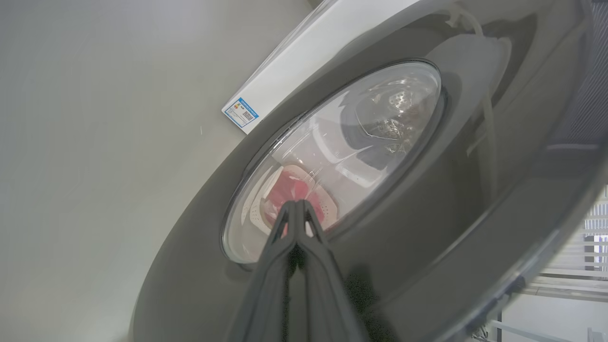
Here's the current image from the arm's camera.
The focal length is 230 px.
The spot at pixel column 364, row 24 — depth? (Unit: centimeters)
37.7 cm
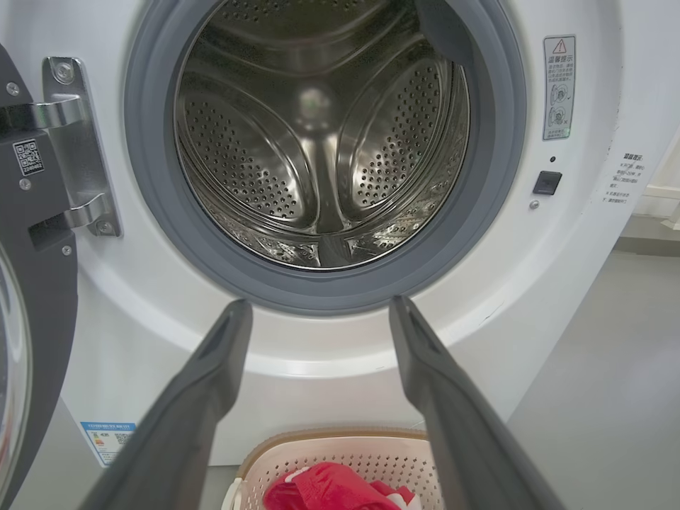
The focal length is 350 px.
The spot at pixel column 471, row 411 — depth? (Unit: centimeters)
6.5 cm
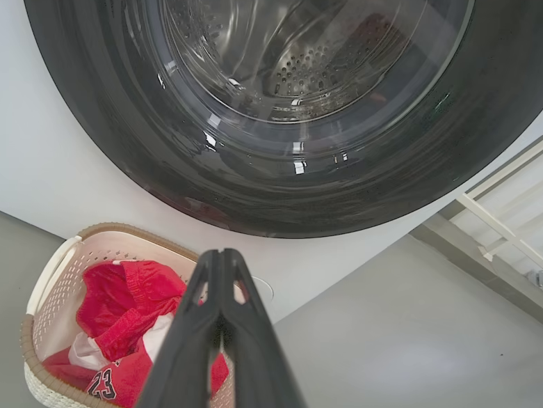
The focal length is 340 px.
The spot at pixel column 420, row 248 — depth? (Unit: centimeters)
153.5 cm
